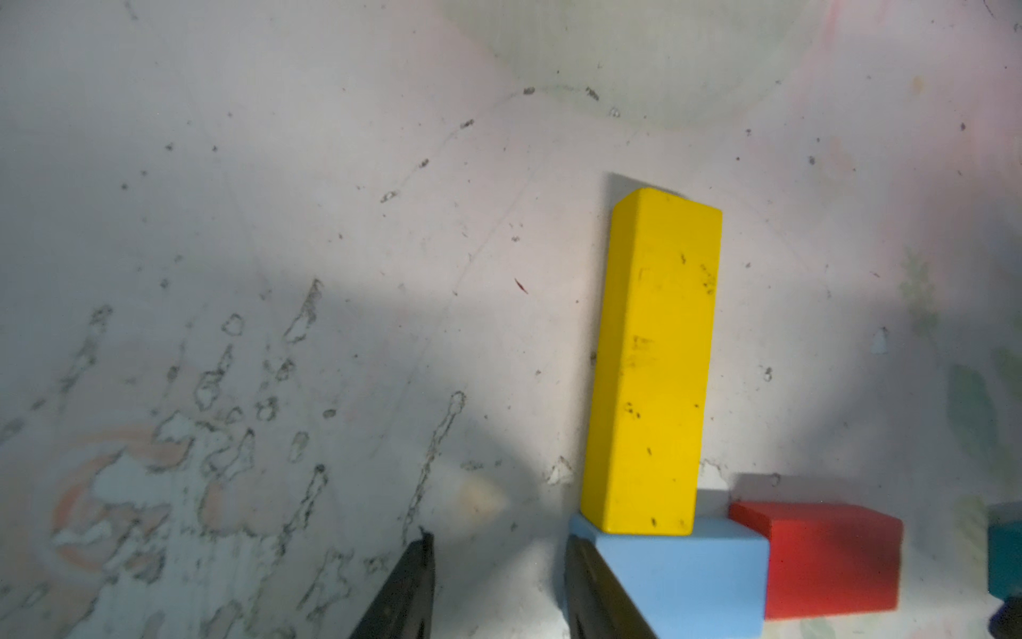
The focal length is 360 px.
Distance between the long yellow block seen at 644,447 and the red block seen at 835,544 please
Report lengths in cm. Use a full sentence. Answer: A string stretched from the long yellow block seen at 644,447 to the red block seen at 835,544 would measure 8 centimeters.
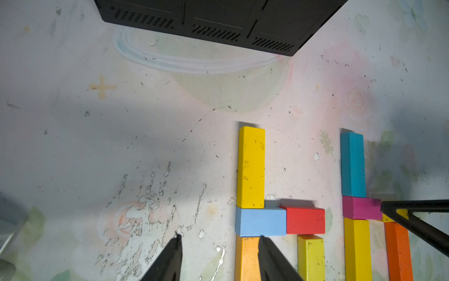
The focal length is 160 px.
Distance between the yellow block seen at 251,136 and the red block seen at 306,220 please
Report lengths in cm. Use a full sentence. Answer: A string stretched from the yellow block seen at 251,136 to the red block seen at 306,220 would measure 12 centimeters.
